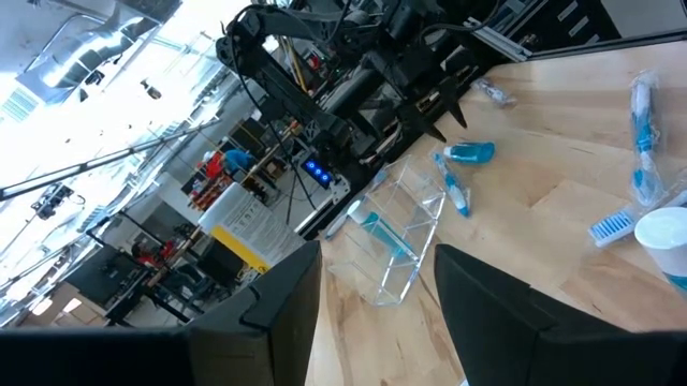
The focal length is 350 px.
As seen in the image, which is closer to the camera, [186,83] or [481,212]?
[481,212]

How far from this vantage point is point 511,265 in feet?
0.831

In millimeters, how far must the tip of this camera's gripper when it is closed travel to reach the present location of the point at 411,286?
220

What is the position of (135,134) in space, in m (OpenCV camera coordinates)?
(-2.232, -0.654, 3.654)

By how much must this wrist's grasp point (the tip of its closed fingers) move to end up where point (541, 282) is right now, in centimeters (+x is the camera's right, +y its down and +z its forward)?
(11.9, 3.8, 11.9)

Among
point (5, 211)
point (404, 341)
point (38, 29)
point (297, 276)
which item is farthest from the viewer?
point (5, 211)

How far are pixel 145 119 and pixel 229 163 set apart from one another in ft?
3.264

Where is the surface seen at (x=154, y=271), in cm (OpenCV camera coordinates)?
(-176.0, 69.2, 315.7)

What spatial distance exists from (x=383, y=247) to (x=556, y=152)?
0.641 feet

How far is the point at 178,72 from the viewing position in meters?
3.723

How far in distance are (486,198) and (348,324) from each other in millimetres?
180

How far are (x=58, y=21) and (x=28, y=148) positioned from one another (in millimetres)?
1198

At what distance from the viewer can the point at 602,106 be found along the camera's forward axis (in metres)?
0.283

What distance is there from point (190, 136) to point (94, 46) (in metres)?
1.153

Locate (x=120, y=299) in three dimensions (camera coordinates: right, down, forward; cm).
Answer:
(-188.4, 86.5, 287.4)

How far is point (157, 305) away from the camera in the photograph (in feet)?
10.265

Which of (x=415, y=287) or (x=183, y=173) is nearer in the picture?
(x=415, y=287)

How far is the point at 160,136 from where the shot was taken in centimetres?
373.6

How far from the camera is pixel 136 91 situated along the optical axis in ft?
11.798

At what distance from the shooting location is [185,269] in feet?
10.835

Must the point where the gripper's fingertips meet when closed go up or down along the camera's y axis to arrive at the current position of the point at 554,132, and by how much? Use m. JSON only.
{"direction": "up", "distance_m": 0.076}

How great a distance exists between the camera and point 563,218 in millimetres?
247

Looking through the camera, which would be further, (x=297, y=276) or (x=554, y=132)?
(x=554, y=132)

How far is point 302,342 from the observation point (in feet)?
0.266

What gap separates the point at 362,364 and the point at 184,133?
4.048 m

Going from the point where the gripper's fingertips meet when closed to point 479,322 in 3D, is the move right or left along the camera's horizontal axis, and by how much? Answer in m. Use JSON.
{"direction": "right", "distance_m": 0.020}

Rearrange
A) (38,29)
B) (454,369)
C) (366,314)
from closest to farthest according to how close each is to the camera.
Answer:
(454,369) → (366,314) → (38,29)
